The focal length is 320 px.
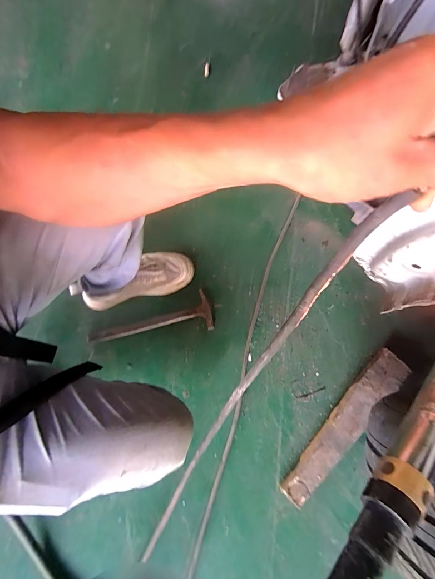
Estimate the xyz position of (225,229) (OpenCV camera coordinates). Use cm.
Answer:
(2.0, -15.7, 82.6)

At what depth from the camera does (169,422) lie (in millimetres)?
511

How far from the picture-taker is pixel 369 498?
0.479ft

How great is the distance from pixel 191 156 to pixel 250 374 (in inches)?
11.74

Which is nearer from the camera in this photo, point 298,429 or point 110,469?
point 110,469

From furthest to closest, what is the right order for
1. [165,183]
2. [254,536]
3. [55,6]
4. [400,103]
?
[55,6] → [254,536] → [165,183] → [400,103]

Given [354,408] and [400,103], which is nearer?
[400,103]

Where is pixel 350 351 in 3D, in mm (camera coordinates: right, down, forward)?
(317, 148, 753)

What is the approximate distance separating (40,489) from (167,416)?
0.191m

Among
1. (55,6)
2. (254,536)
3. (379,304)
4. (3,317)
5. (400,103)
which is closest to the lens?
(400,103)

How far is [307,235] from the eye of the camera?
2.706 ft

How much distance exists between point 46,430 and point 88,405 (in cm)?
6.2

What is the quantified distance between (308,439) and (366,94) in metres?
0.715

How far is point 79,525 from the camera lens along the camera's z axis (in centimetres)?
67.3

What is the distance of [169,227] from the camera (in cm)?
83.1

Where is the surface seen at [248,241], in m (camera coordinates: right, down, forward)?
(0.080, -0.125, 0.821)

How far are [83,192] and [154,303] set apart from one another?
1.906 feet

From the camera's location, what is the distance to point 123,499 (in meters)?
0.695

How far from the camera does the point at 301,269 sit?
0.802m

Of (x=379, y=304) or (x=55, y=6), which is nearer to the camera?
(x=379, y=304)

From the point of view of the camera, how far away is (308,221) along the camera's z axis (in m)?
0.828

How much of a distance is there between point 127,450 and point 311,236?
0.641m

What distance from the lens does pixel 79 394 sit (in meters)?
0.489
